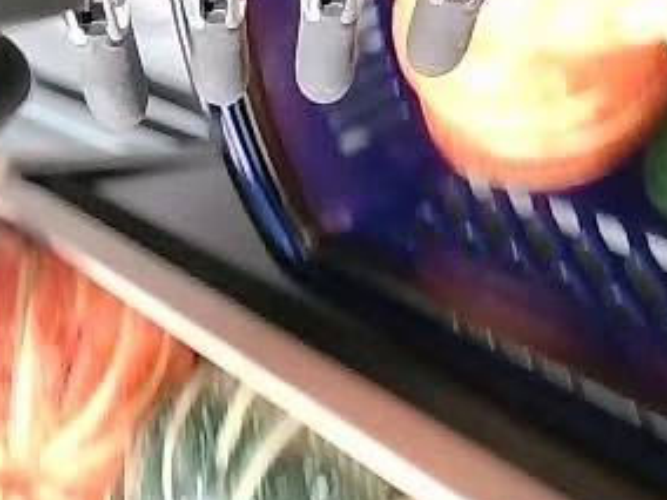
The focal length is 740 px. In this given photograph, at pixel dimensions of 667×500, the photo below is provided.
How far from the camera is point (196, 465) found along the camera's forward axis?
386 mm

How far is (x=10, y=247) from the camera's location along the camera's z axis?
0.435 metres

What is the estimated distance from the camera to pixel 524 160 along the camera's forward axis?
1.152ft

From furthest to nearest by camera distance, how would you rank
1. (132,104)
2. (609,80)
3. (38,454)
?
(38,454) → (609,80) → (132,104)

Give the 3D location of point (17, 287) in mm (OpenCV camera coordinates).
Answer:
(-184, 21, 415)

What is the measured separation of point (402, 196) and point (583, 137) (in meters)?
0.127

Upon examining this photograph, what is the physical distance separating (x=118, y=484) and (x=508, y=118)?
301 mm

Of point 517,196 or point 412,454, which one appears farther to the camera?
point 517,196

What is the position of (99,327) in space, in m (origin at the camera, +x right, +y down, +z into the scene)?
(-0.134, 0.044, 0.413)

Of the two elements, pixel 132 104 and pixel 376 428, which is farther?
pixel 376 428

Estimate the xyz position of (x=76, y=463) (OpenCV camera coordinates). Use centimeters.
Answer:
(-15.3, 12.7, 42.7)

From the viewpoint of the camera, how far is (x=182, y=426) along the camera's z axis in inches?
15.77

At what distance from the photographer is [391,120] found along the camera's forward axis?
0.424 meters

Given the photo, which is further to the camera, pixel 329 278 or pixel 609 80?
pixel 329 278

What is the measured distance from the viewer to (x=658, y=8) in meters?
0.253

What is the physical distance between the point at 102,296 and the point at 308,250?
12.3 cm

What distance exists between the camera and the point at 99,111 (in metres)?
0.172

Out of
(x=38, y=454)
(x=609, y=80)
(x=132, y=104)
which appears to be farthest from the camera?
(x=38, y=454)

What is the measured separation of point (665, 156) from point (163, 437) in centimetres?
30.0

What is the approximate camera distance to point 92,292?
41.9 cm

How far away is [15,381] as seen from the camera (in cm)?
40.6

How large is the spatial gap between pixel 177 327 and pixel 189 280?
0.034 metres
